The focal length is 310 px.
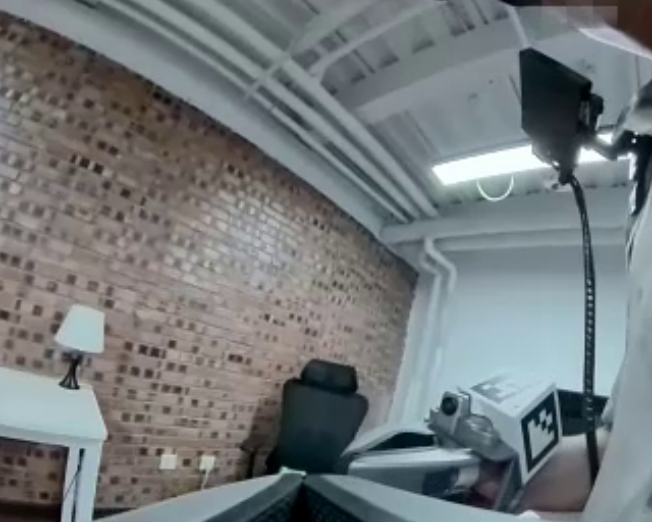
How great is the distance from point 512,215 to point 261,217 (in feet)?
5.782

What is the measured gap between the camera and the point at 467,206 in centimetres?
285.1

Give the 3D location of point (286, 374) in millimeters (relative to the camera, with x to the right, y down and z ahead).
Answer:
(-263, 759, 1959)

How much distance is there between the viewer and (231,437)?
1600mm

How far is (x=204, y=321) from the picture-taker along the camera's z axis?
5.191ft

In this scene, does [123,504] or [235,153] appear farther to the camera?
[235,153]

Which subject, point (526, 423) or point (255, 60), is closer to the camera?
point (526, 423)

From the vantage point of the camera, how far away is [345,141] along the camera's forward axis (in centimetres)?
196.6

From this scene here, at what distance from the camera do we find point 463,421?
234 mm

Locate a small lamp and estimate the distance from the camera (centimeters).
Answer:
(76,331), 98.3 centimeters

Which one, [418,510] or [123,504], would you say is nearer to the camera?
[418,510]

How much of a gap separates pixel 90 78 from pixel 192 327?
4.615 ft

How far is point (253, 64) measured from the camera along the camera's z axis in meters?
1.502

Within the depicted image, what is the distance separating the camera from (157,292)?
4.625 ft

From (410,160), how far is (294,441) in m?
2.309

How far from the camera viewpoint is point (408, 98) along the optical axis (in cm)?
167.6

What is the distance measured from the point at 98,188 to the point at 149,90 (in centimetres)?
62.2

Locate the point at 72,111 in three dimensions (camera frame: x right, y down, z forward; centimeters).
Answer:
(-115.6, -78.1, 116.5)
